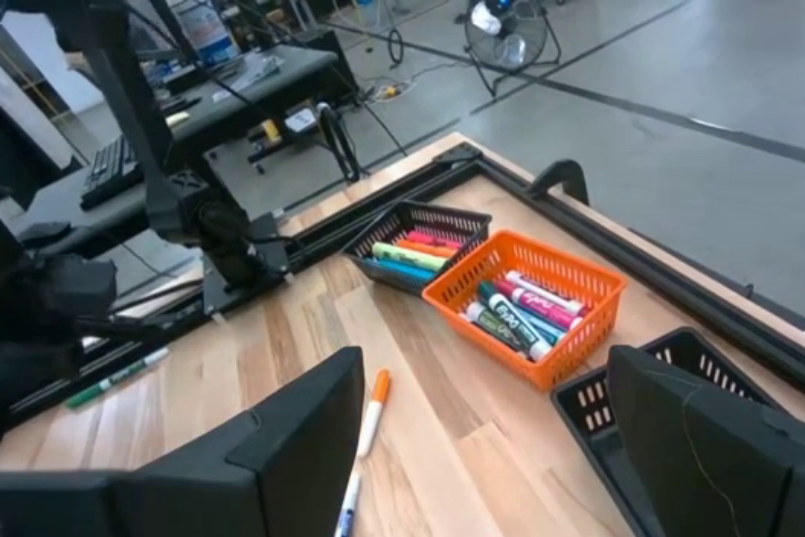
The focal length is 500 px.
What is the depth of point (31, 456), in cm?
57.1
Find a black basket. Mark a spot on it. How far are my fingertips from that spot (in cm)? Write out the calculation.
Where the fingertips would meet: at (485, 360), depth ~ 10.9 cm
Black basket: at (461, 226), depth ~ 57.5 cm
Forward = object depth - fingertip depth = 57.5 - 10.9 = 46.6 cm
Right of the fingertips ~ 1.7 cm
Down from the fingertips ~ -7.6 cm
Straight-line distance = sqrt(forward**2 + right**2 + down**2) = sqrt(46.6**2 + 1.7**2 + (-7.6)**2) = 47.2 cm
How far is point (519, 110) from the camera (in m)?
3.051
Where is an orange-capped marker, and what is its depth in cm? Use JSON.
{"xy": [380, 394], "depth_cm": 45.4}
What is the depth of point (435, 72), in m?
4.141
